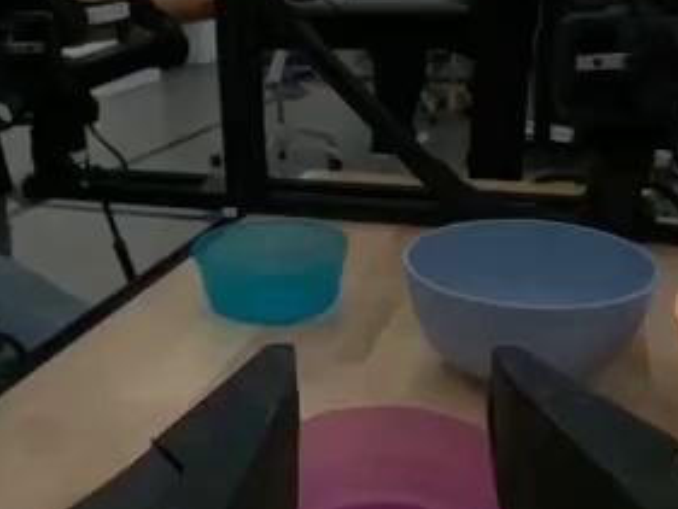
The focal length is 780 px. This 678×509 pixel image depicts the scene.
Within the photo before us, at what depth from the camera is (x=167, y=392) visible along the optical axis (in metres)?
0.477

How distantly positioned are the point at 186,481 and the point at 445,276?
0.490 meters

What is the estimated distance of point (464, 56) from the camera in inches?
39.10

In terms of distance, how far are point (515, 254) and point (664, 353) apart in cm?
11.8

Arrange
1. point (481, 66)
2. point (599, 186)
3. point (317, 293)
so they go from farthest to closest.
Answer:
point (481, 66)
point (599, 186)
point (317, 293)

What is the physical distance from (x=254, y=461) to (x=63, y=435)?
39.9 cm

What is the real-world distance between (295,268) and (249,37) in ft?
0.958

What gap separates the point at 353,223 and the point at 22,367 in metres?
0.375

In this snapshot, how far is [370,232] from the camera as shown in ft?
2.457

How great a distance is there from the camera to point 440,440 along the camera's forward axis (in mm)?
393

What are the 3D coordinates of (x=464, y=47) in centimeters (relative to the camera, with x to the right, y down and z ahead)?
(15.7, -26.1, 98.7)

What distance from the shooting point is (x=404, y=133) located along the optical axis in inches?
29.62

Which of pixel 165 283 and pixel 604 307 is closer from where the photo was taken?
pixel 604 307

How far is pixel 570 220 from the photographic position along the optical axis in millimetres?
732

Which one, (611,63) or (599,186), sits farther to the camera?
(599,186)

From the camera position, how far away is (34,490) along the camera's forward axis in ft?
1.275

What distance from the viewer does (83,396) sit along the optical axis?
1.550 feet

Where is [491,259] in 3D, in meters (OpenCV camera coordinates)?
(0.108, 0.003, 0.565)

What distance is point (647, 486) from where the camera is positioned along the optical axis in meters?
0.067

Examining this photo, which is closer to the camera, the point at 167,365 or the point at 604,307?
the point at 604,307

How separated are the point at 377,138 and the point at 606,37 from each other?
0.274 m

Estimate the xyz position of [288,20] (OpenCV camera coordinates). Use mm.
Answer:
(-49, -223, 743)

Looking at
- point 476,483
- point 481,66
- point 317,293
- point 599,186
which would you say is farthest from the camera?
point 481,66
